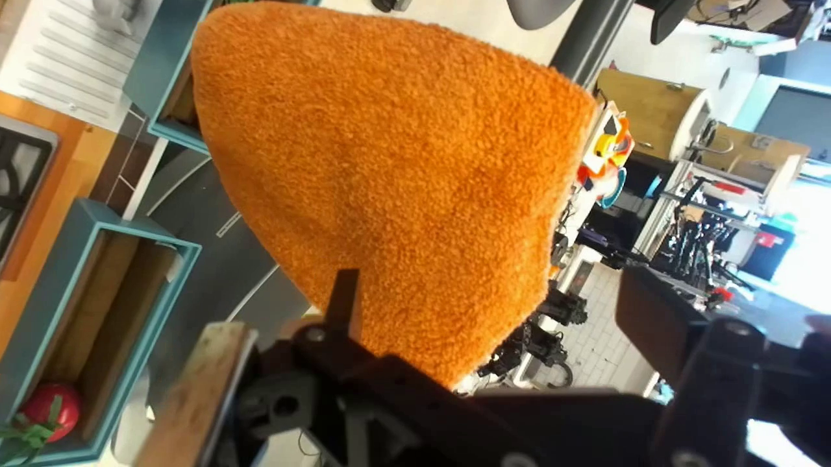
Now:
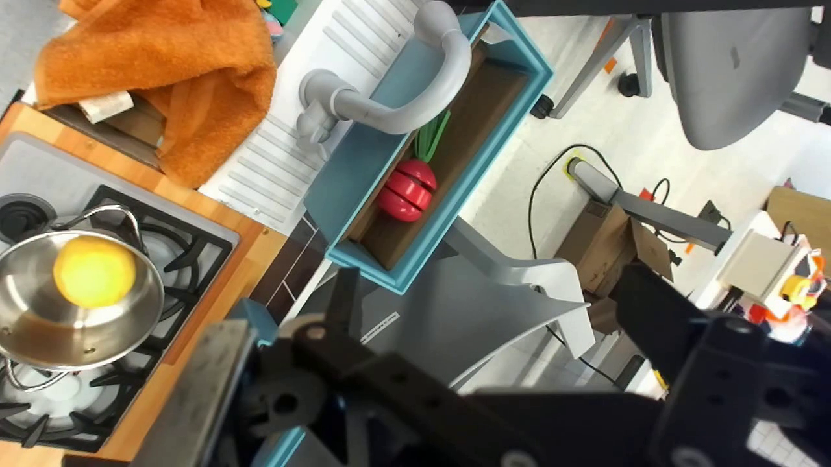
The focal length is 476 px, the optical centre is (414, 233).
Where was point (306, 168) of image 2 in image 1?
[120, 56]
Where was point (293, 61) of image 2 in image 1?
out of view
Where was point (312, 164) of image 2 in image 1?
[126, 51]
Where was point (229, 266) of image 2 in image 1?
[55, 168]
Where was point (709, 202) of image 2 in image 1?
hidden
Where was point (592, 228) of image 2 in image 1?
hidden
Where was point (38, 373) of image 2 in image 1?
out of view
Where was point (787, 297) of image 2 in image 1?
[599, 153]
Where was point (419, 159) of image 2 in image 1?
hidden
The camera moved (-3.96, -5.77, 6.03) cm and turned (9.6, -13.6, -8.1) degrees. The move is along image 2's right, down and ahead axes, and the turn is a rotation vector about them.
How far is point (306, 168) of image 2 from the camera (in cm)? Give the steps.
Match in image 1: (120, 56)
Lens distortion: small
Without the rotation = (120, 56) rotated by (-9.6, 13.6, 8.1) degrees = (286, 129)
Parallax in y = 129 - 168 = -39 px
Pixels from centre = 129 - 233 = -104 px
Depth = (focal length * move down - pixels from centre * move ahead) / parallax = (476 * (-5.77) - (-104) * 6.03) / (-39) = (-2746.52 - (-627.12)) / (-39) = -2119.4 / (-39) = 54.3 cm
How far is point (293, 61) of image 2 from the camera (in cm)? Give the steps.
Match in image 1: out of view, so can't triangulate
Estimated depth ≈ 49.2 cm
